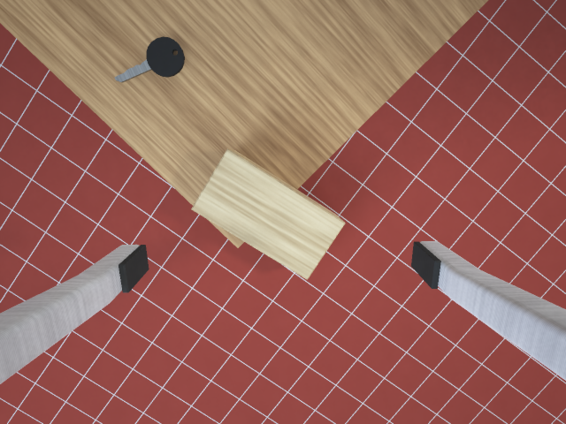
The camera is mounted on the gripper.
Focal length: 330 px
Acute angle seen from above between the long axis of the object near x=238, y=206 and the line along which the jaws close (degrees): 33
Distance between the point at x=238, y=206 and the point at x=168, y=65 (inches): 4.5
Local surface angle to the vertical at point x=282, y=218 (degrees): 90
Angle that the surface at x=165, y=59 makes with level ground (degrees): 0
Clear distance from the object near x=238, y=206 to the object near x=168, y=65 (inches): 2.6
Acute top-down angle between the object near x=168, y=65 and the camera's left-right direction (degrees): 40
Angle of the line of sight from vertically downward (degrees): 9
